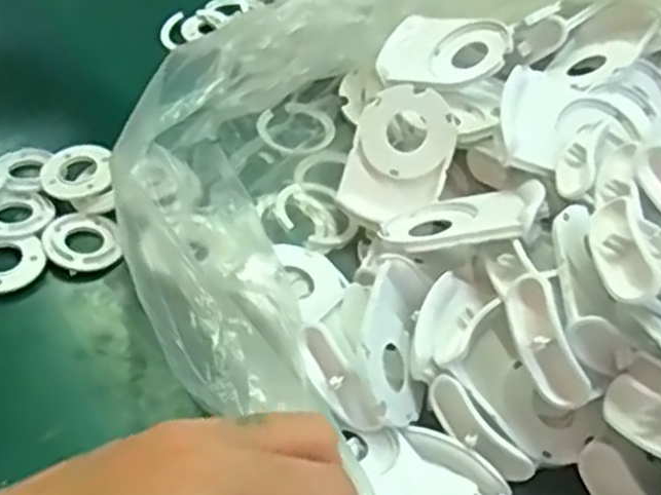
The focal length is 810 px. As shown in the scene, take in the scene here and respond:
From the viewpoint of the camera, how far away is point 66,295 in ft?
1.393

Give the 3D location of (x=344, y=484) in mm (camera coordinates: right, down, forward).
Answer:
(4, 72, 246)

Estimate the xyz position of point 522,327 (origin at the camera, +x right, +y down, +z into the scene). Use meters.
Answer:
(0.083, 0.034, 0.352)

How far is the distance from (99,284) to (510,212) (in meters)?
0.220

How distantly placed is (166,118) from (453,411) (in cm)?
22.6

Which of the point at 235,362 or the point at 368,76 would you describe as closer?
the point at 235,362

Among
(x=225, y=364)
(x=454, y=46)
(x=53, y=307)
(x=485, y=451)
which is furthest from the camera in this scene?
(x=454, y=46)

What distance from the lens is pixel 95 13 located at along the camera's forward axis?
705 millimetres

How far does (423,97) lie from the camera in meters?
0.463

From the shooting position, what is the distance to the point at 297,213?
0.480m

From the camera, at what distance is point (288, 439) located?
9.59 inches

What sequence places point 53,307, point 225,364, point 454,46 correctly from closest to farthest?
point 225,364 < point 53,307 < point 454,46

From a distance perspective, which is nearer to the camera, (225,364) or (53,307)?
(225,364)

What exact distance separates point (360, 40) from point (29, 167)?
23.5 cm

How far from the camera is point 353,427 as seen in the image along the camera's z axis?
374 mm

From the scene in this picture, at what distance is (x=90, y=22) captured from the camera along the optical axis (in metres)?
0.705

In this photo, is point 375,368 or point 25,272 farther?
point 25,272

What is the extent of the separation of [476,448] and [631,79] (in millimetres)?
248

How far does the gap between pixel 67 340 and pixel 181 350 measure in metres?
0.100

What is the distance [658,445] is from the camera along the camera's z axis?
32.0 cm

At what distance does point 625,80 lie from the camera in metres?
0.477

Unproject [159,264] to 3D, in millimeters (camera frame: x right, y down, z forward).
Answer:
(-90, 9, 424)

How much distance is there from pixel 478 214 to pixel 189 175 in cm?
17.8
